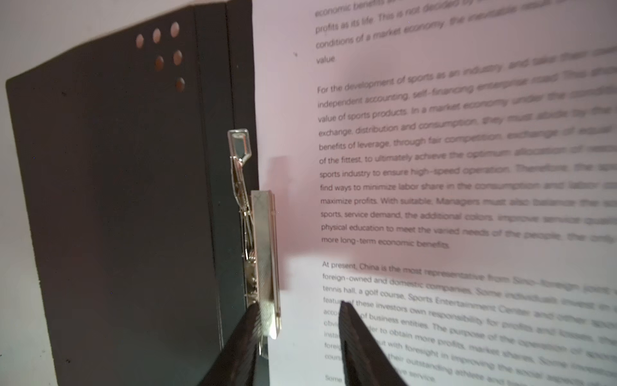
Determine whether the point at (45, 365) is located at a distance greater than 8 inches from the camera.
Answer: yes
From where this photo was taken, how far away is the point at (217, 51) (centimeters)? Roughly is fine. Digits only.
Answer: 13
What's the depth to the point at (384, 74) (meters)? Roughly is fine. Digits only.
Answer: 0.10
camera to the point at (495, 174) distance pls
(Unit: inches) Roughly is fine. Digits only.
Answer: 4
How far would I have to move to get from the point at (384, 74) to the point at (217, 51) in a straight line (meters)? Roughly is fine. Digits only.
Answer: 0.09
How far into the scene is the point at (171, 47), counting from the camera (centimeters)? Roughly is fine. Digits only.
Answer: 14
